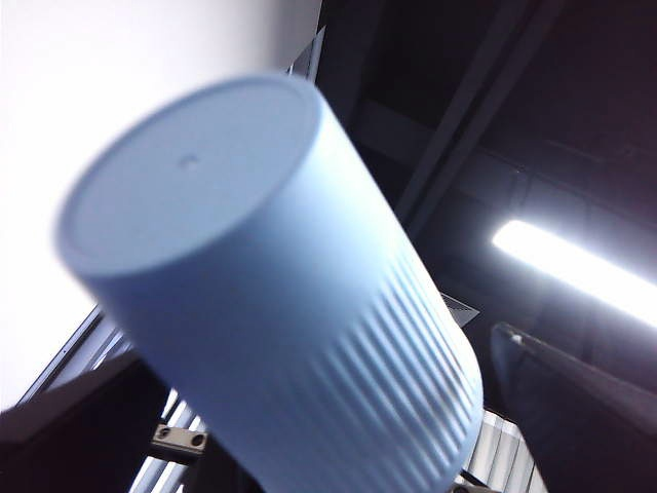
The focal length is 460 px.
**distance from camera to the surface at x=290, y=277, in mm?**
80 mm

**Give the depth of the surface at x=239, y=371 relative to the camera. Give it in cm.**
8.7 cm

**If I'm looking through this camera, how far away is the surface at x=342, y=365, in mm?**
89 mm

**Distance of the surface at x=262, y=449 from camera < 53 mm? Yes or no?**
no

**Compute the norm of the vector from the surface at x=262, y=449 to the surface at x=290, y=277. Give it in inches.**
1.6 in

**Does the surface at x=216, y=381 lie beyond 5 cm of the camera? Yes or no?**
yes

